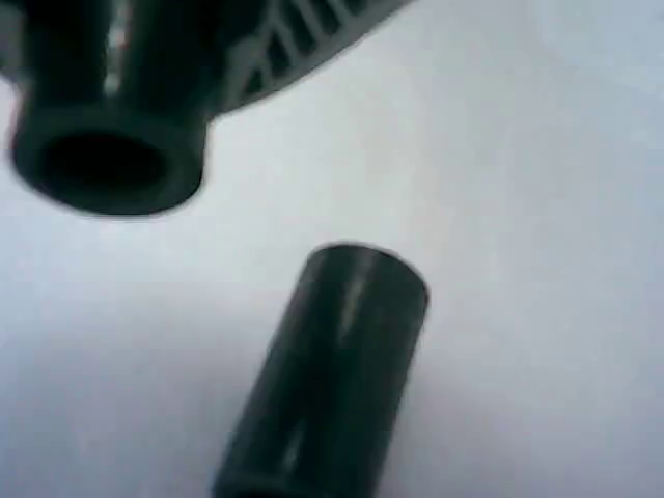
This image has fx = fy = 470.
Check whether the distance from the camera to the surface at <657, 236> is below 300 millimetres. Return JSON.
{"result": true}
